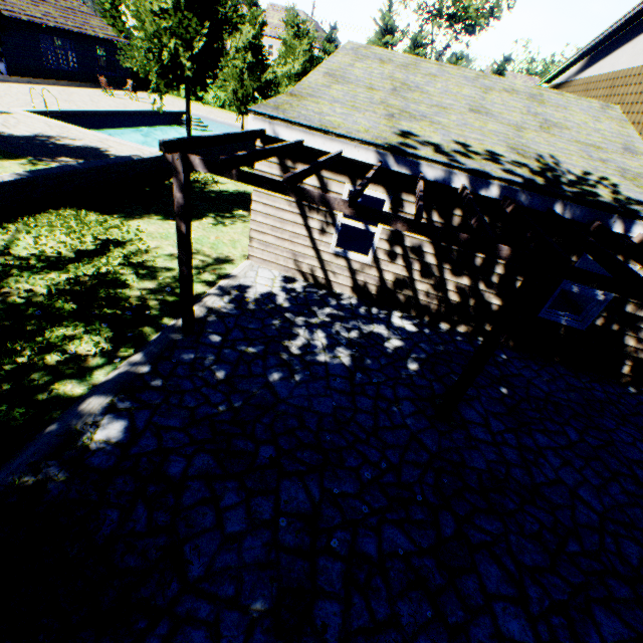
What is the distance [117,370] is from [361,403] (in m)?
3.89

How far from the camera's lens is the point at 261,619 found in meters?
3.05

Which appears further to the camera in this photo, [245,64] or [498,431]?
[245,64]

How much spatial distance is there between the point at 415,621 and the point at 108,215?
10875 millimetres

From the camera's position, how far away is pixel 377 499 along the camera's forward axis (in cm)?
419

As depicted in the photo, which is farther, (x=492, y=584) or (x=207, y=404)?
(x=207, y=404)

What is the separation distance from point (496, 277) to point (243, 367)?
5734mm

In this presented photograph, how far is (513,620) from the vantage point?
11.3ft

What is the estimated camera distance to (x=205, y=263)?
8047mm

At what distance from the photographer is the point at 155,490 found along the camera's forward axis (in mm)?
3688

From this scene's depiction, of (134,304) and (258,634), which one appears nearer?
(258,634)

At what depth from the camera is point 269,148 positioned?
4898 mm

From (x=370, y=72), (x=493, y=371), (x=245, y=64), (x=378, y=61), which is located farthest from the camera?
(x=245, y=64)

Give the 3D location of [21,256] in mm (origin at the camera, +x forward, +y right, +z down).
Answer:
(6734, -6282, -1357)

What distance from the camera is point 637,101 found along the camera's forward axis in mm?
11023

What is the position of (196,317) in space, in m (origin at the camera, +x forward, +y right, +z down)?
(6.30, -2.45, -0.07)

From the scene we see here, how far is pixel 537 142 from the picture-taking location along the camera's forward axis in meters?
8.39

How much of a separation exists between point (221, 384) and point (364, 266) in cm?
439

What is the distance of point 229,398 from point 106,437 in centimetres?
161

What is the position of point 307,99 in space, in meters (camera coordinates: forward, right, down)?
(7.52, -0.32, -5.18)

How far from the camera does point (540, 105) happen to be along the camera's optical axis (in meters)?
11.0

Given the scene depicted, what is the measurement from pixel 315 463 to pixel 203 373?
2.32 meters

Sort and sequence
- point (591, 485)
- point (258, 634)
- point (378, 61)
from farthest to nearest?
point (378, 61) → point (591, 485) → point (258, 634)
